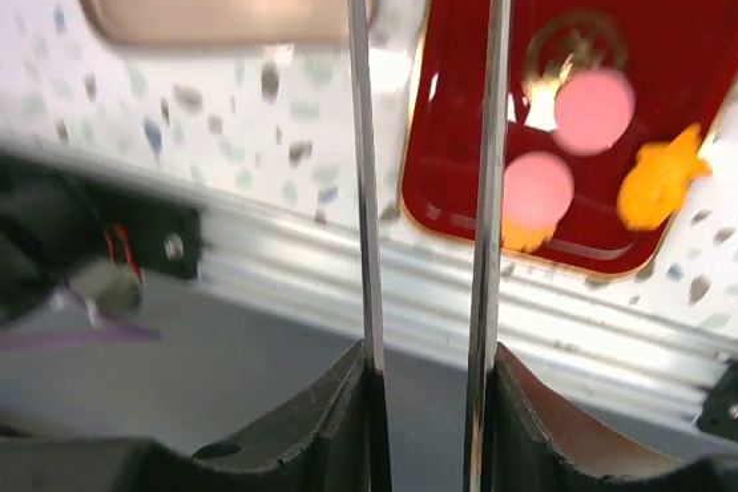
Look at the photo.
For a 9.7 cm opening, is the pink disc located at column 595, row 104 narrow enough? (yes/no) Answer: yes
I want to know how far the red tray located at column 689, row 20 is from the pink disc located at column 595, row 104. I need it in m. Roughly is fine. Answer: 0.06 m
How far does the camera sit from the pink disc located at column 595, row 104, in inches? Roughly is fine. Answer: 12 in
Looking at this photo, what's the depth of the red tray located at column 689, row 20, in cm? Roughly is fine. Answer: 27 cm
